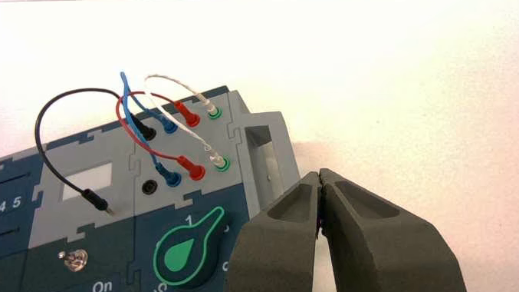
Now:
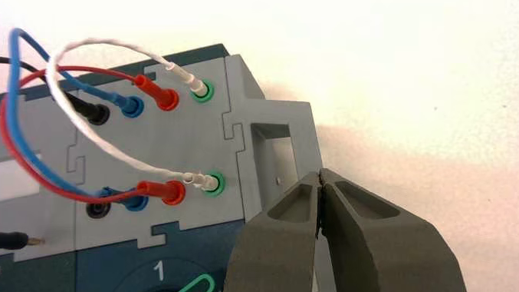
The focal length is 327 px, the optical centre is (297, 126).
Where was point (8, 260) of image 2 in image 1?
[90, 227]
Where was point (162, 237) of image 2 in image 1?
[190, 201]
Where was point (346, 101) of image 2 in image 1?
[316, 123]
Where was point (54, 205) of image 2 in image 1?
[120, 191]
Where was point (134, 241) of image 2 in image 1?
[173, 205]
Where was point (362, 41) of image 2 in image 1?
[324, 83]
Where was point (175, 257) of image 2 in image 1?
[199, 211]
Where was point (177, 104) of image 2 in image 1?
[198, 122]
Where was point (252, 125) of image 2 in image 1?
[246, 129]
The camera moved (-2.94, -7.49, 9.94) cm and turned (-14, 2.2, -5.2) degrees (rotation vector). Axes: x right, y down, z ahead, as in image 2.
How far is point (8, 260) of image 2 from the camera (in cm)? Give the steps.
Same point in image 1: (90, 227)
Lens distortion: small
With the camera's turn undone = (90, 227) rotated by (14, -2.2, 5.2) degrees = (75, 126)
Parallax in y = 126 - 260 = -134 px
Pixels from centre = 126 - 126 = 0 px
Depth = (focal length · move down - pixels from centre · move ahead) / parallax = (327 · (-7.49) - 0 · 9.94) / (-134) = (-2449.23 - 0) / (-134) = -2449.23 / (-134) = 18.3 cm
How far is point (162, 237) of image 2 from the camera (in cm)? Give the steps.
Same point in image 1: (190, 201)
Lens distortion: small
With the camera's turn undone = (190, 201) rotated by (14, -2.2, 5.2) degrees = (176, 110)
Parallax in y = 110 - 237 = -127 px
Pixels from centre = 110 - 126 = -16 px
Depth = (focal length · move down - pixels from centre · move ahead) / parallax = (327 · (-7.49) - (-16) · 9.94) / (-127) = (-2449.23 - (-159.04)) / (-127) = -2290.19 / (-127) = 18.0 cm
